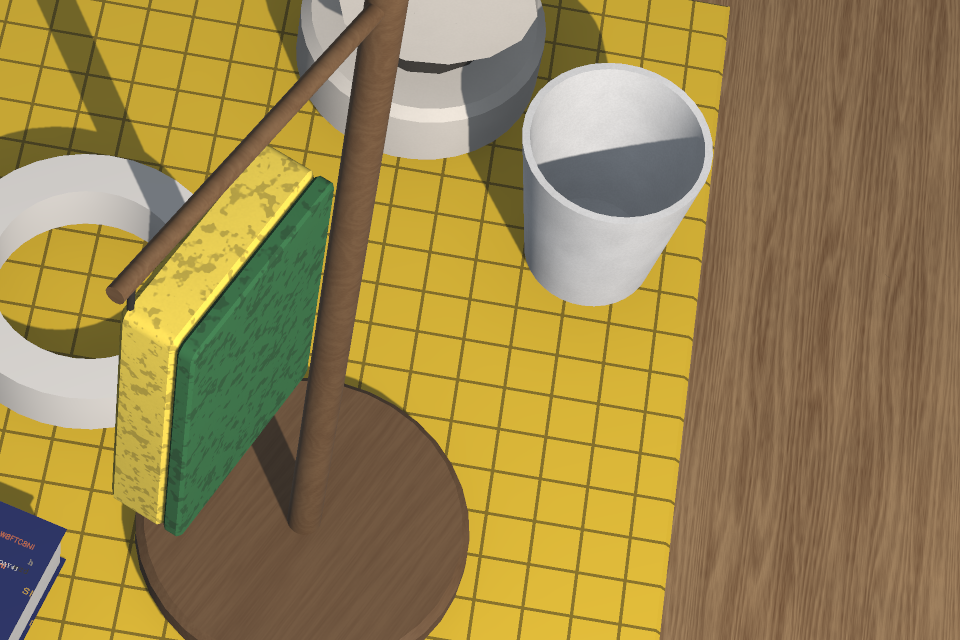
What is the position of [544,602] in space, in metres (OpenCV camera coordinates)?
(0.025, 0.108, 1.277)

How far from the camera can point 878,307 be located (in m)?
2.45

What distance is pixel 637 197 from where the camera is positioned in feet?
4.45

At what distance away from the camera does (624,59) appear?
55.54 inches

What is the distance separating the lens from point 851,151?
252.2 centimetres

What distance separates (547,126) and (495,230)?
0.204 ft

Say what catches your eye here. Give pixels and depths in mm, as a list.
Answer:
- sponge [218,339]: 929 mm

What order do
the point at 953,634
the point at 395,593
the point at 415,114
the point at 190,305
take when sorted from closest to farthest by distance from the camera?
the point at 190,305
the point at 395,593
the point at 415,114
the point at 953,634

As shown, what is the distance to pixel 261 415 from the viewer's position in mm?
1021

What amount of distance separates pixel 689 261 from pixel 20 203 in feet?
0.89

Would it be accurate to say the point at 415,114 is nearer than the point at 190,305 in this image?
No

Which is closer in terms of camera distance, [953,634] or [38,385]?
[38,385]

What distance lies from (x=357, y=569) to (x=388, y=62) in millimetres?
312

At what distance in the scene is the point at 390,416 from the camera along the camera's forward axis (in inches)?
50.96

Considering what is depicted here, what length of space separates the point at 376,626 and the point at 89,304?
18.1 cm

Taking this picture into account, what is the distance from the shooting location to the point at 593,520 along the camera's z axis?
51.09 inches

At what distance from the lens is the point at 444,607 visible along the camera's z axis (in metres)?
1.26

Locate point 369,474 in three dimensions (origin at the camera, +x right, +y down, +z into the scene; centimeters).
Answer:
(-4.2, 5.9, 128.0)
